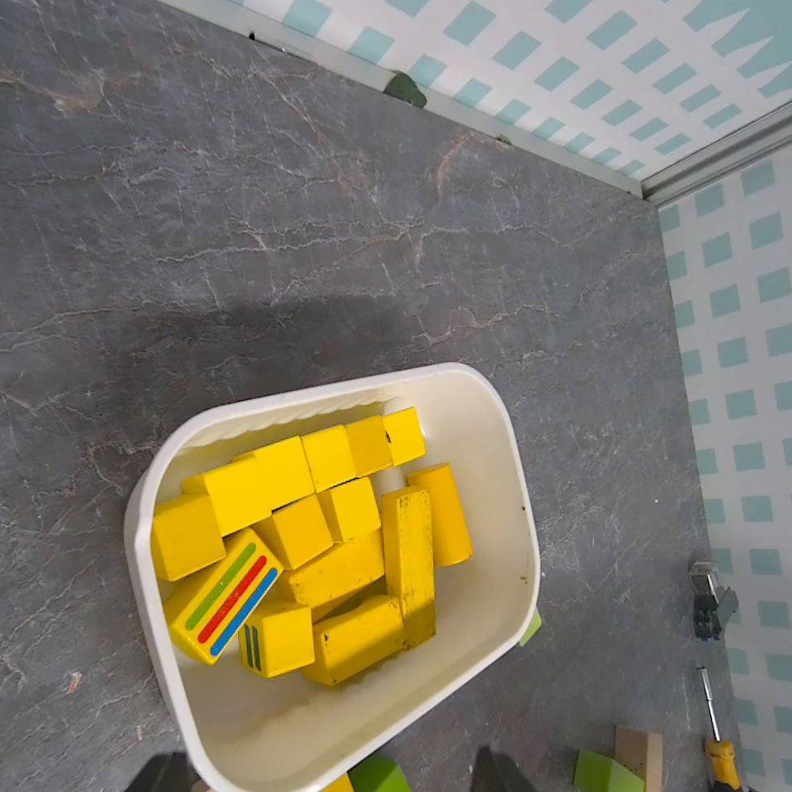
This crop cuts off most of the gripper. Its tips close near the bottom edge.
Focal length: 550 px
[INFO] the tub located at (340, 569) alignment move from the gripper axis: right: 0.9 centimetres, then down: 10.0 centimetres
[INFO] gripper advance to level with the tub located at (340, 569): 19.8 centimetres
